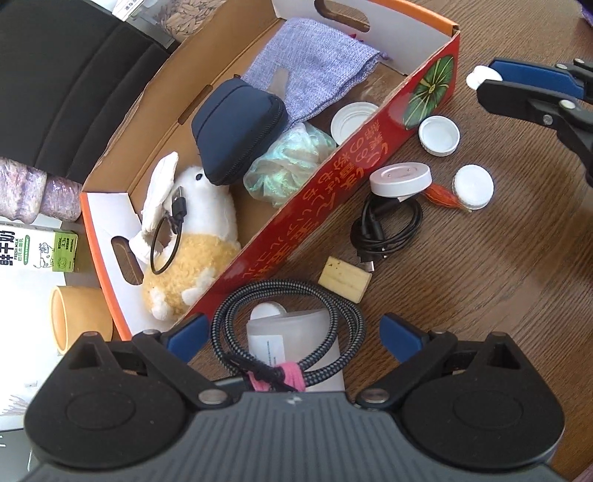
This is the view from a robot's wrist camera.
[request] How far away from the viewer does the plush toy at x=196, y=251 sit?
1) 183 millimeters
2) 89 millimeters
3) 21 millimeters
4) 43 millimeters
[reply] 1)
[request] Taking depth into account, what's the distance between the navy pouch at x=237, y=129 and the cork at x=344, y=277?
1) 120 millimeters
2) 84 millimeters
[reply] 1)
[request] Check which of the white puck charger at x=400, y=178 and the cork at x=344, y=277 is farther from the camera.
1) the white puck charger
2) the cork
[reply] 2)
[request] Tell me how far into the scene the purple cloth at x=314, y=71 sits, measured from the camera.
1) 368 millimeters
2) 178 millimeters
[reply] 2)
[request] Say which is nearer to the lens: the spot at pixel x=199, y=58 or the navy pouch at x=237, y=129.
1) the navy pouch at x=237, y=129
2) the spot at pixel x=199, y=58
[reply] 1)
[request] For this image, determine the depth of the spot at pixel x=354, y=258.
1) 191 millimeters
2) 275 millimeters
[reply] 1)
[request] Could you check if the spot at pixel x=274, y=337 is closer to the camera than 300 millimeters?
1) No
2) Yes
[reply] 2)
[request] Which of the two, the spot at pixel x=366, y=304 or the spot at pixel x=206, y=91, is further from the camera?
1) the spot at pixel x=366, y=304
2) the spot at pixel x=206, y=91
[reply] 2)
